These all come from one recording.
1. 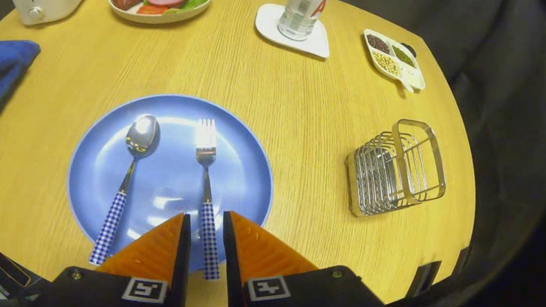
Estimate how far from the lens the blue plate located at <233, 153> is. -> 10.4 in
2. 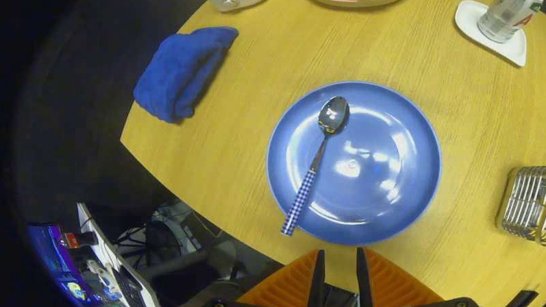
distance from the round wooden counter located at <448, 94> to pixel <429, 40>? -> 4.3 in
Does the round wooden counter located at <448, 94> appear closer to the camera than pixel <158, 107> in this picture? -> yes
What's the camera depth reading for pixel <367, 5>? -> 10.5 in
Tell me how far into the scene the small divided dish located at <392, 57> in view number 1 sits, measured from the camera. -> 17.9 in
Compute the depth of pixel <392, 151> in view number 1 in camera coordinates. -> 13.4 in
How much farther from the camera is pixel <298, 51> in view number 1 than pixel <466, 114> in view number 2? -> 7.3 in
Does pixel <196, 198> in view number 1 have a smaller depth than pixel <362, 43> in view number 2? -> yes
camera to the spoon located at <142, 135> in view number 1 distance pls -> 9.1 in
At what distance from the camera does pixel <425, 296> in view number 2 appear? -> 2.4 in
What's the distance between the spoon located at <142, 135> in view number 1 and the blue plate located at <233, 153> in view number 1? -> 4.0 in
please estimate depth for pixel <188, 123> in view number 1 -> 10.3 in
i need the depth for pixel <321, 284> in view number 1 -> 3.1 in
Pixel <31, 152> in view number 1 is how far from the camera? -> 7.3 in
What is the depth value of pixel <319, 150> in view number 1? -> 12.2 in
